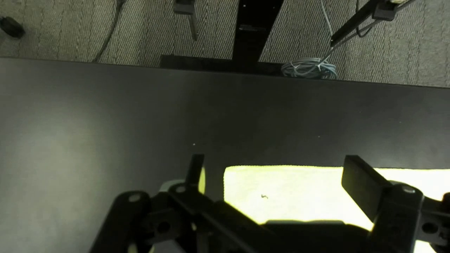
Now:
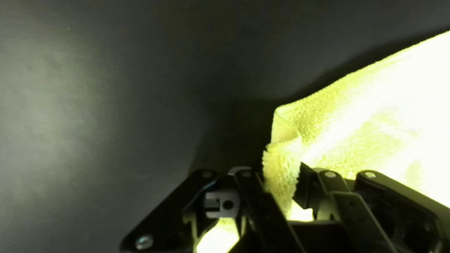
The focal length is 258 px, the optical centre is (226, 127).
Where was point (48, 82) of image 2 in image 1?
hidden
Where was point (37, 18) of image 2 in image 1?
[115, 175]
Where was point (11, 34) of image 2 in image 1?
[99, 185]
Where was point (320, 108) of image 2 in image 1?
hidden
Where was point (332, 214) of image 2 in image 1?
on the gripper
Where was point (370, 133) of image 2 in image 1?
hidden
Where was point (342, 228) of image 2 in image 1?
on the gripper
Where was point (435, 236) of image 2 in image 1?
on the gripper
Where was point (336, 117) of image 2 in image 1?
hidden
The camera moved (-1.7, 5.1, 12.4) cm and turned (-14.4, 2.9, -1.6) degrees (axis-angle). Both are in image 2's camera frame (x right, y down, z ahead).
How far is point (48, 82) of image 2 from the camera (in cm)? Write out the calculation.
Match in image 1: hidden, so can't triangulate
Depth by eye ≈ 18.4 cm
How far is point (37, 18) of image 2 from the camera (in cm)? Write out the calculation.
Match in image 1: (115, 175)
Lens distortion: small
With the camera's turn undone = (115, 175) rotated by (14.4, -2.9, 1.6) degrees = (100, 107)
Shift in y = 107 − 18 = 89 px
Pixels from centre = 107 − 127 = -20 px
Depth = (focal length × move down − pixels from centre × move ahead) / shift = (258 × 5.1 − (-20) × 12.4) / 89 = (1315.8 − (-248)) / 89 = 1563.8 / 89 = 17.6 cm
